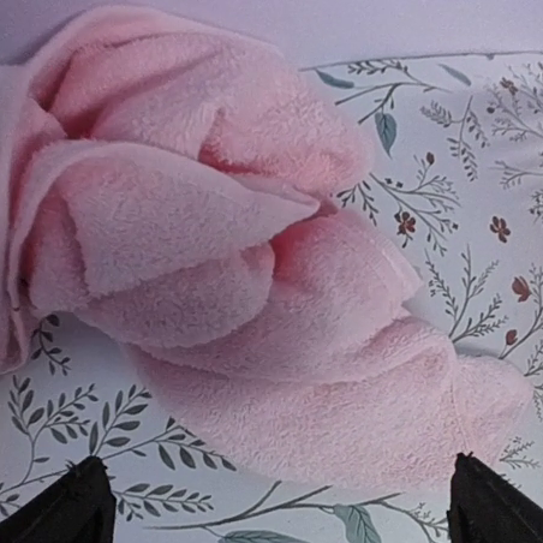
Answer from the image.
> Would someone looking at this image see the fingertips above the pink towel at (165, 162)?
No.
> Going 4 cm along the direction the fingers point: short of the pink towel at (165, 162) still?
Yes.
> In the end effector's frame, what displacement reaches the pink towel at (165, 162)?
Left by 1.3 in, up by 2.7 in, forward by 2.1 in.
